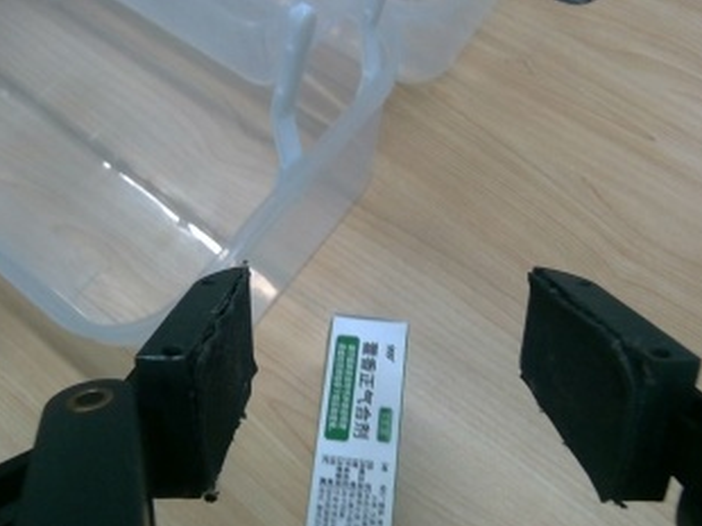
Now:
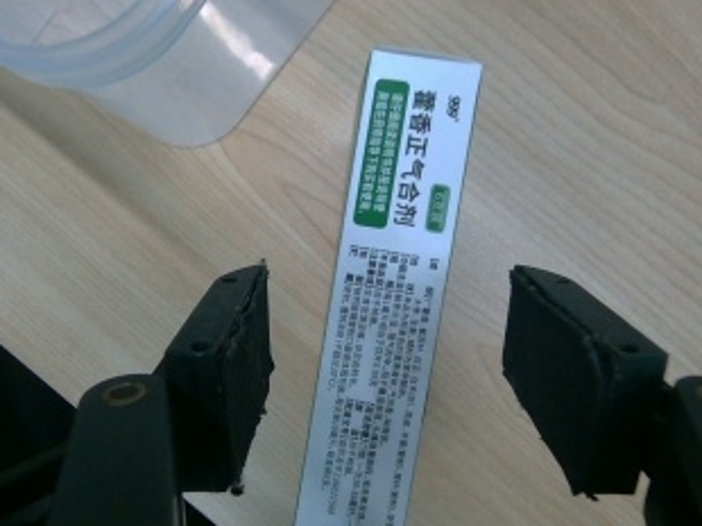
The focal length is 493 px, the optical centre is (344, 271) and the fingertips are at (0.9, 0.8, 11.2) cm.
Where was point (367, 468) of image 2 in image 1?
out of view
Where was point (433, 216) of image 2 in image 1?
[382, 430]
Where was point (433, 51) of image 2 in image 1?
[378, 307]
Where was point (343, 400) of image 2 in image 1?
out of view
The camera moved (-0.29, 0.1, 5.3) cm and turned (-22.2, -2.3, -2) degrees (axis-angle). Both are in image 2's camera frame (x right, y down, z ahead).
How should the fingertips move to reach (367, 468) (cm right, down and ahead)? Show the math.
Same point in image 1: out of view, so can't triangulate
Estimated depth ≈ 11.9 cm
Right of the camera = (x − centre x) × depth ÷ focal length = (367 − 344) × 11.9 ÷ 493 = 0.6 cm
Down from the camera = (y − centre y) × depth ÷ focal length = (468 − 271) × 11.9 ÷ 493 = 4.8 cm
Offset = (right, down, depth) − fingertips = (0.6, 4.8, 11.9) − (0.9, 0.8, 11.2) = (-0.3, 4.0, 0.7) cm
Between the fingers? no
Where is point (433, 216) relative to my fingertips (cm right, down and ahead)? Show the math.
Same point in image 1: (382, 430)
Lens distortion: small
Without the rotation = (382, 430) rotated by (22.2, 2.3, 2) degrees = (398, 235)
Shift in x = 398 − 433 = -35 px
Pixels from centre = 398 − 344 = 54 px
Depth = (focal length × move right − pixels from centre × move ahead) ÷ shift = (493 × (-0.29) − 54 × 5.3) ÷ (-35) = (-142.97 − 286.2) ÷ (-35) = -429.17 ÷ (-35) = 12.3 cm
Right of the camera = (x − centre x) × depth ÷ focal length = (433 − 344) × 12.3 ÷ 493 = 2.2 cm
Down from the camera = (y − centre y) × depth ÷ focal length = (216 − 271) × 12.3 ÷ 493 = -1.4 cm
Offset = (right, down, depth) − fingertips = (2.2, -1.4, 12.3) − (0.9, 0.8, 11.2) = (1.3, -2.2, 1.1) cm
Between the fingers? no
